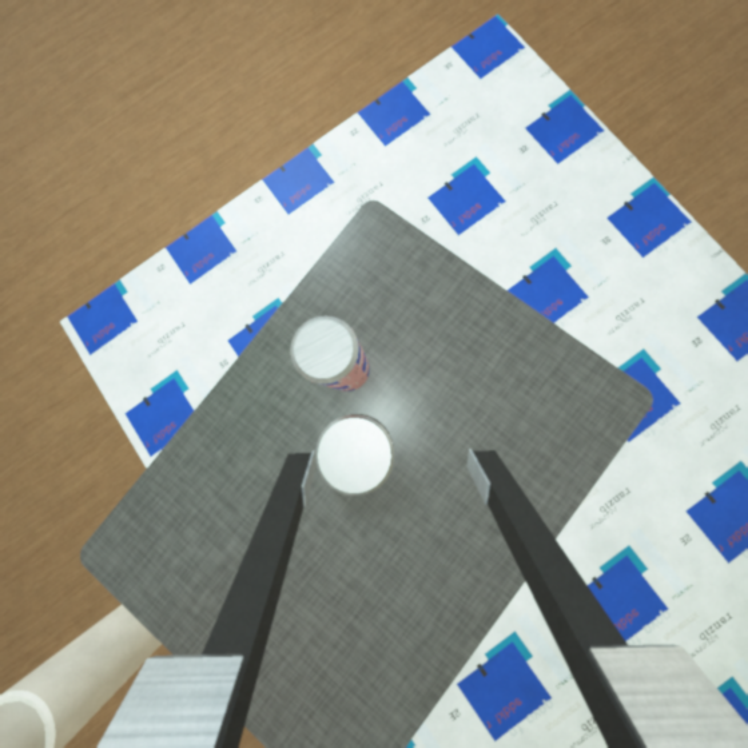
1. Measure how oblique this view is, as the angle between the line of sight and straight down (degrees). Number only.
7
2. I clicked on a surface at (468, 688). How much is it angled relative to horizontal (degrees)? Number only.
0
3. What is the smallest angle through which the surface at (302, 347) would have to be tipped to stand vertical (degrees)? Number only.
89
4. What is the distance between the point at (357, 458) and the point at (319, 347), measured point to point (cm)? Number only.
14.2
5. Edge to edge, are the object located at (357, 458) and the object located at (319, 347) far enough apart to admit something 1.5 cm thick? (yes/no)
Yes.
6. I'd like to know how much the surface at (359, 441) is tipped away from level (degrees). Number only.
0
